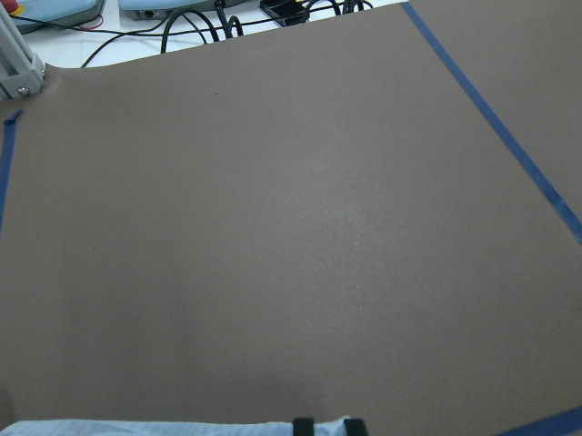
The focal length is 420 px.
what is distance of pixel (54,356) to the camera
(Unit: millimeters)
=> 257 mm
what is distance of pixel (304,156) to the camera
(Unit: millimeters)
=> 337 mm
what is distance of pixel (176,143) to the camera
(Unit: millimeters)
=> 353 mm
what is distance of pixel (108,163) to the camera
(Unit: millimeters)
=> 345 mm
what is distance of pixel (387,260) to the camera
(Unit: millimeters)
=> 280 mm
what is distance of pixel (221,199) to the camera
(Unit: millimeters)
=> 317 mm
